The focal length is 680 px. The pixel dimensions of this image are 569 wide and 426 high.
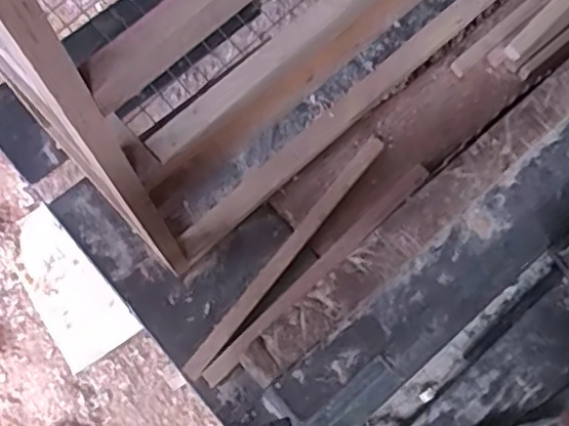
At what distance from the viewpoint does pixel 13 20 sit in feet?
0.760

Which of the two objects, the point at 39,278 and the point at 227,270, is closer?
the point at 227,270

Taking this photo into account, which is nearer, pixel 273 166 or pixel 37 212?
pixel 273 166

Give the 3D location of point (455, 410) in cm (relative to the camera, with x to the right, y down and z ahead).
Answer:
(15.0, 17.3, 60.0)

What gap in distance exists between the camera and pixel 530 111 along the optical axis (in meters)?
0.629

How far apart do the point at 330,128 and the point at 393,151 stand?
0.214 ft

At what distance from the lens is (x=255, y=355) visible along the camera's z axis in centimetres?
56.2

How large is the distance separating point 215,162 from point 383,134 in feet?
0.812

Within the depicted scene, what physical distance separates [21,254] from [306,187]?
0.836 meters

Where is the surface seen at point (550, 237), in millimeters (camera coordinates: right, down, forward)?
(253, 23, 651)

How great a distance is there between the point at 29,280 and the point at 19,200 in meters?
0.161

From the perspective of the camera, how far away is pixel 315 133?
66.1 centimetres

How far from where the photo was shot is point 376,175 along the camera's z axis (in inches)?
26.00

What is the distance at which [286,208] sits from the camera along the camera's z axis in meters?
0.657

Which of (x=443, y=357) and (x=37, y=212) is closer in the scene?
(x=443, y=357)

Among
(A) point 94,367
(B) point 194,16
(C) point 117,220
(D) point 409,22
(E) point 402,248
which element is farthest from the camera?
(A) point 94,367

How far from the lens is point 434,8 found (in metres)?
0.727

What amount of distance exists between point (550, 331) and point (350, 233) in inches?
7.94

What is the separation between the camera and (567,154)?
62.8cm

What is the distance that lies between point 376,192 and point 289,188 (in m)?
0.084

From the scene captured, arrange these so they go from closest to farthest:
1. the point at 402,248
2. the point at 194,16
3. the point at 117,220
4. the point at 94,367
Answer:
the point at 194,16
the point at 402,248
the point at 117,220
the point at 94,367

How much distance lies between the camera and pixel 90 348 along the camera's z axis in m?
1.256

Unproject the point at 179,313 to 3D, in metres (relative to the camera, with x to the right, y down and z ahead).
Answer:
(-0.096, 0.093, 0.628)
